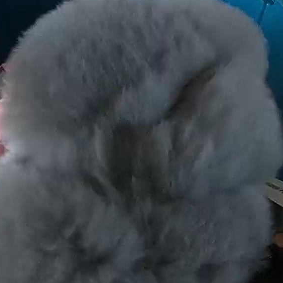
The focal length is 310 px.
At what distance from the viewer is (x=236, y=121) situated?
0.243 feet

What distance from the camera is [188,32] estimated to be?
0.076 metres

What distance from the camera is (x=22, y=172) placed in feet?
0.234

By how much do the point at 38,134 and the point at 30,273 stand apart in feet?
0.111

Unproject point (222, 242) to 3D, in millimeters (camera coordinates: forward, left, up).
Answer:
(71, -20, -25)

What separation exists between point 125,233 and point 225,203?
0.084ft

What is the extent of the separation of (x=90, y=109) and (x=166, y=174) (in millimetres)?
24

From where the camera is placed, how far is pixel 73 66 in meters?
0.072

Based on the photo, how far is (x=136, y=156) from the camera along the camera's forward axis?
72 mm

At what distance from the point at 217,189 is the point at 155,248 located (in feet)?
0.069

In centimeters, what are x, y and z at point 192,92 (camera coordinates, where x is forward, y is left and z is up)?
(7.5, -1.3, 1.2)

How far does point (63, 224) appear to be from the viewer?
6.6 centimetres

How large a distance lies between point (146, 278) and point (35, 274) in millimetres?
26

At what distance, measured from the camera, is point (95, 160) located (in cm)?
7.1

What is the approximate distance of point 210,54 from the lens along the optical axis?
0.077 meters

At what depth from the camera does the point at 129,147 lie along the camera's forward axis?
7.2cm

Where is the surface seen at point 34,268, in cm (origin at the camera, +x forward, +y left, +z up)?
(6.4, 2.4, -3.0)

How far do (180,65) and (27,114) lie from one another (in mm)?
40
